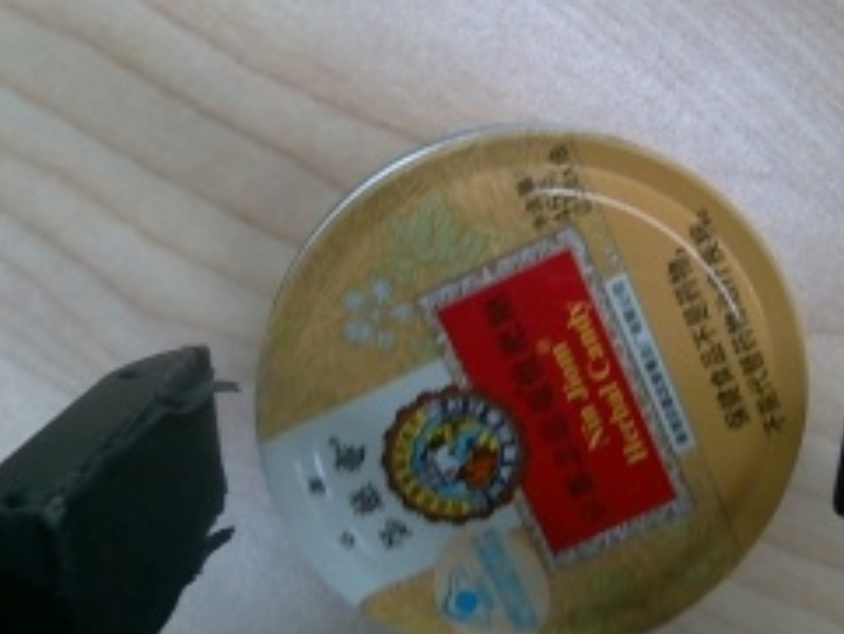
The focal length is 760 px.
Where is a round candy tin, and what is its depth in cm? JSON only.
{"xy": [534, 376], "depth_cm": 9.5}
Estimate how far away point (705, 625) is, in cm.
13.4
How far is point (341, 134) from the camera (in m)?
0.110
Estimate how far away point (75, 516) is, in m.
0.064
